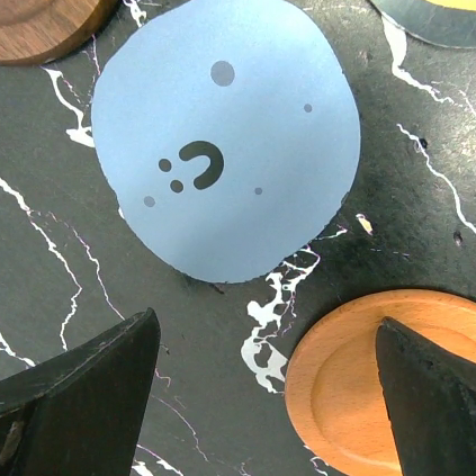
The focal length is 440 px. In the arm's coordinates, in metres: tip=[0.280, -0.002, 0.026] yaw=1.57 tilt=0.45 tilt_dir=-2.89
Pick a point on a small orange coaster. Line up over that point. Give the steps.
Small orange coaster: pixel (334, 393)
Going straight down, the gripper lands at: (269, 306)
Gap right in the picture ≈ 0.026 m
Gap up in the picture ≈ -0.033 m
Picture right, in the arm's axes = (cos(yaw), sin(yaw)) = (cos(1.57), sin(1.57)) = (0.001, 1.000)
Picture up, in the arm's axes = (-sin(yaw), cos(yaw)) = (-1.000, 0.001)
Move = gap right * picture right + gap up * picture up = 0.026 * (0.001, 1.000) + (-0.033) * (-1.000, 0.001) = (0.033, 0.026) m
Goal = tip + move = (0.280, -0.002) + (0.033, 0.026) = (0.313, 0.024) m
Length of the move = sqrt(0.033^2 + 0.026^2) = 0.042 m
Lined up already (within 0.02 m)? 0.042 >= 0.02, so no
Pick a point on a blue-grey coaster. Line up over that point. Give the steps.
Blue-grey coaster: pixel (226, 126)
Going straight down, the gripper lands at: (269, 306)
Gap right in the picture ≈ -0.012 m
Gap up in the picture ≈ 0.063 m
Picture right, in the arm's axes = (cos(yaw), sin(yaw)) = (cos(1.57), sin(1.57)) = (0.001, 1.000)
Picture up, in the arm's axes = (-sin(yaw), cos(yaw)) = (-1.000, 0.001)
Move = gap right * picture right + gap up * picture up = -0.012 * (0.001, 1.000) + 0.063 * (-1.000, 0.001) = (-0.063, -0.012) m
Goal = tip + move = (0.280, -0.002) + (-0.063, -0.012) = (0.217, -0.014) m
Length of the move = sqrt((-0.063)^2 + (-0.012)^2) = 0.064 m
Lined up already (within 0.02 m)? 0.064 >= 0.02, so no
